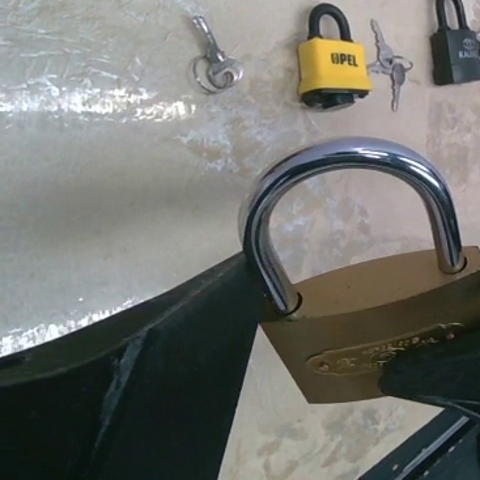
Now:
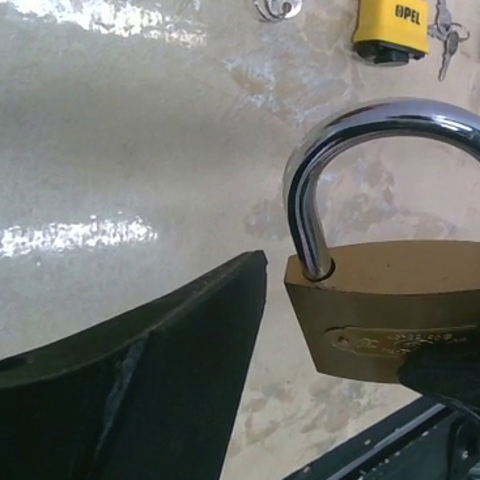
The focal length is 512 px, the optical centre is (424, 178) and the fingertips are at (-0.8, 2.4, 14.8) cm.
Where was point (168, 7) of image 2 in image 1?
[117, 100]
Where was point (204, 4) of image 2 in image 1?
[150, 91]
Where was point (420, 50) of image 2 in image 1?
[362, 89]
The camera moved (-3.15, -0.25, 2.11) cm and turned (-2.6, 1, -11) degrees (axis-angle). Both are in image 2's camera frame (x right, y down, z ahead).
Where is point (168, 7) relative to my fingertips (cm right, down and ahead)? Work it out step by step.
In image 1: (117, 100)
Lens distortion: small
Without the rotation = (117, 100) rotated by (2.6, -1, 11) degrees = (125, 16)
Disparity in x = 125 − 168 = -43 px
Pixels from centre = 125 − 424 = -299 px
Depth = (focal length × move right − pixels from centre × move ahead) / disparity = (512 × (-3.15) − (-299) × 2.11) / (-43) = (-1612.8 − (-630.89)) / (-43) = -981.91 / (-43) = 22.8 cm
Right of the camera ≈ -11.6 cm
Down from the camera ≈ -7.7 cm
From the fingertips = (right, down, depth) − fingertips = (-11.6, -7.7, 22.8) − (-0.8, 2.4, 14.8) = (-10.8, -10.1, 8.0) cm
Between the fingers? no
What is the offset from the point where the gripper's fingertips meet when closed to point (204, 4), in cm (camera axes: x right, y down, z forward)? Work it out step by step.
In image 1: (150, 91)
Lens distortion: small
Without the rotation = (150, 91) rotated by (2.6, -1, 11) degrees = (160, 13)
Disparity in x = 160 − 204 = -44 px
Pixels from centre = 160 − 424 = -264 px
Depth = (focal length × move right − pixels from centre × move ahead) / disparity = (512 × (-3.15) − (-264) × 2.11) / (-44) = (-1612.8 − (-557.04)) / (-44) = -1055.76 / (-44) = 24.0 cm
Right of the camera ≈ -10.4 cm
Down from the camera ≈ -8.2 cm
From the fingertips = (right, down, depth) − fingertips = (-10.4, -8.2, 24.0) − (-0.8, 2.4, 14.8) = (-9.6, -10.6, 9.2) cm
Between the fingers? no
